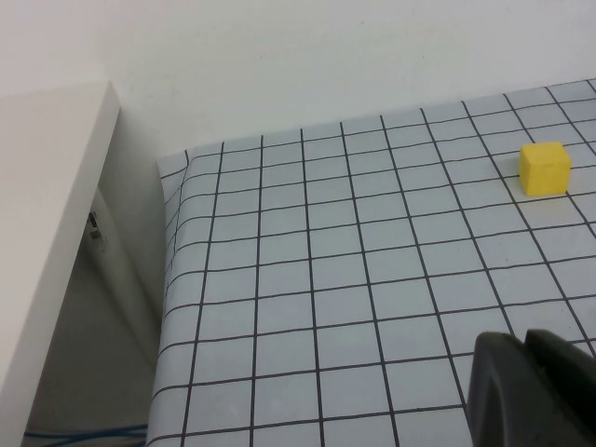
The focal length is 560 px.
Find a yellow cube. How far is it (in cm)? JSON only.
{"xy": [545, 162], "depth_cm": 55.9}
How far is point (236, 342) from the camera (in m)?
0.49
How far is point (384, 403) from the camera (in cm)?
42.3
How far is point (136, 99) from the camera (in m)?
0.70
